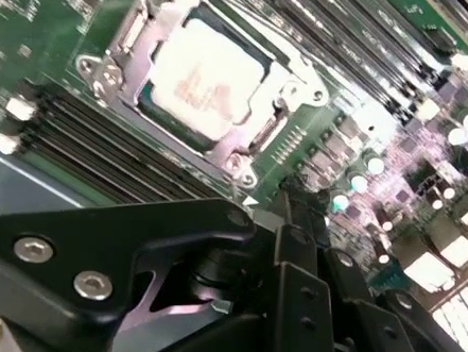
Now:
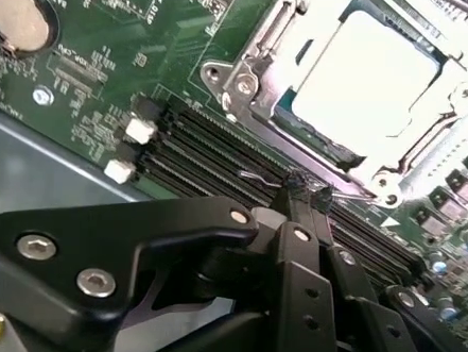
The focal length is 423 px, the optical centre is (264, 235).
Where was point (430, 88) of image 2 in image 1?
[262, 85]
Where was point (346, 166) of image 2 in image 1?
[203, 149]
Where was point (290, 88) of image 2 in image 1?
[149, 81]
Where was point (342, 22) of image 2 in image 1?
[184, 28]
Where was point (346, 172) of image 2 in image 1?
[204, 155]
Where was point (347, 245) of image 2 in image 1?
hidden
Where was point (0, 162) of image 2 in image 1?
out of view
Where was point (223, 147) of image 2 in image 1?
[99, 128]
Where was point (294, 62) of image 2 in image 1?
[150, 59]
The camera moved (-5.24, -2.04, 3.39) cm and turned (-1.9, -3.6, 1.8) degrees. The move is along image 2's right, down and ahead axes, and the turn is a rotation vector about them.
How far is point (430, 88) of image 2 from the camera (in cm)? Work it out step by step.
Match in image 1: (262, 85)
Lens distortion: small
Without the rotation = (262, 85) rotated by (1.9, 3.6, -1.8) degrees = (284, 69)
Shift in x = 284 - 430 = -146 px
Pixels from centre = 284 - 264 = 20 px
Depth = (focal length * move right - pixels from centre * move ahead) / shift = (423 * (-5.24) - 20 * 3.39) / (-146) = (-2216.52 - 67.8) / (-146) = -2284.32 / (-146) = 15.6 cm
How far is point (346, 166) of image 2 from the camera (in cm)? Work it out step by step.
Match in image 1: (203, 149)
Lens distortion: small
Without the rotation = (203, 149) rotated by (1.9, 3.6, -1.8) degrees = (227, 137)
Shift in x = 227 - 346 = -119 px
Pixels from centre = 227 - 264 = -37 px
Depth = (focal length * move right - pixels from centre * move ahead) / shift = (423 * (-5.24) - (-37) * 3.39) / (-119) = (-2216.52 - (-125.43)) / (-119) = -2091.09 / (-119) = 17.6 cm
